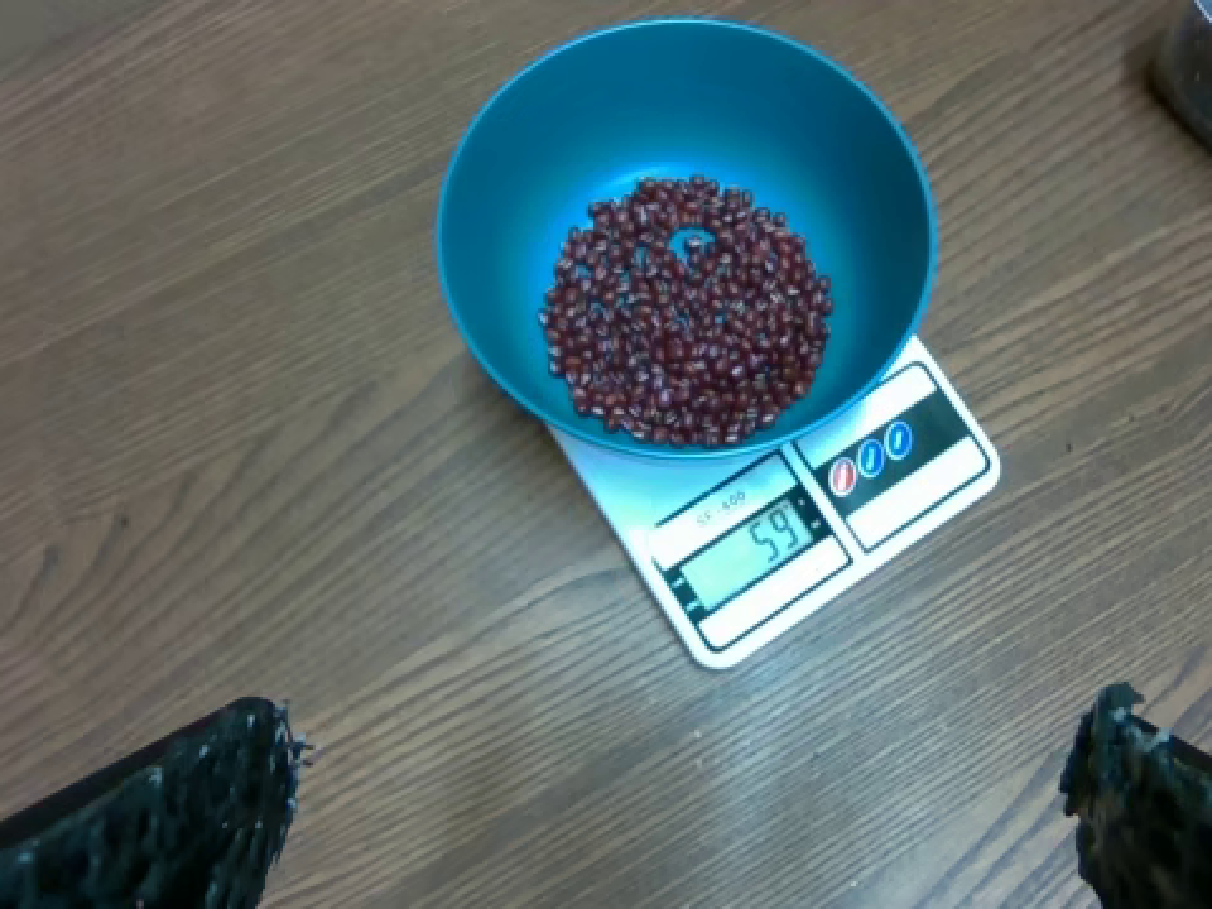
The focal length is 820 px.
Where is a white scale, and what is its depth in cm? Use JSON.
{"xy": [753, 531], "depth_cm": 33.1}
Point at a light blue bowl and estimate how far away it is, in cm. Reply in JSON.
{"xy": [670, 97], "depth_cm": 32.4}
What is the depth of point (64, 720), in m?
0.323
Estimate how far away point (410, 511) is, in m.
0.350
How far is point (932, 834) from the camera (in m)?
0.316
